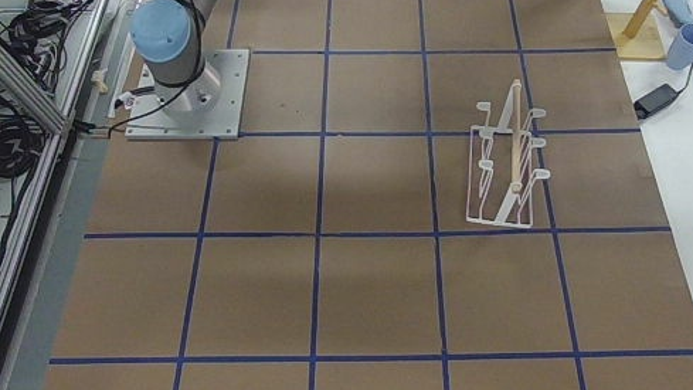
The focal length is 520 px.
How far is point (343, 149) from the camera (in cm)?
116.0
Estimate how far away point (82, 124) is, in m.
2.138
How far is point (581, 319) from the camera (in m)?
0.974
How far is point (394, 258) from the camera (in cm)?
103.7
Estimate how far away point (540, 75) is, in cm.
125.8
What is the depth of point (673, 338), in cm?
95.5
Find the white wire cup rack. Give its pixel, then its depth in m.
(500, 162), 1.138 m
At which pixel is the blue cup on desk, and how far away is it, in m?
(690, 40), 1.303 m
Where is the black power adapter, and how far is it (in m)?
(659, 97), 1.293 m
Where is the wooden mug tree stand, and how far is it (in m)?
(639, 36), 1.400 m
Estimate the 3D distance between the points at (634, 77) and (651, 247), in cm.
51.0
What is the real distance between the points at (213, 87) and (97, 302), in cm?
50.2
